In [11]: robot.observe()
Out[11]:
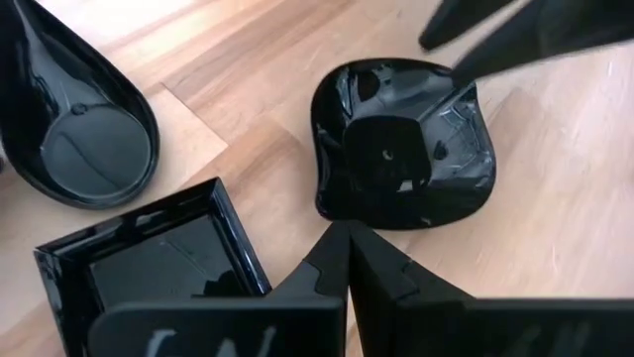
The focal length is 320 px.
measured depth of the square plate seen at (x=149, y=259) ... 12.1 cm
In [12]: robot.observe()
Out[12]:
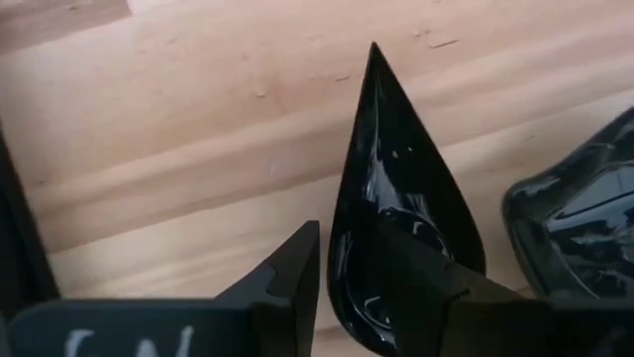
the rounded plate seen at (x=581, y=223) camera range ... 8.6 cm
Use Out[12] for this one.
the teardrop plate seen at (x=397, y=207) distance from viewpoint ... 9.1 cm
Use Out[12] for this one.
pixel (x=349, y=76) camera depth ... 10.9 cm
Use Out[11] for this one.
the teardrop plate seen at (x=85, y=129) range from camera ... 13.0 cm
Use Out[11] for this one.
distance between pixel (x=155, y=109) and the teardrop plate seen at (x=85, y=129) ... 2.9 cm
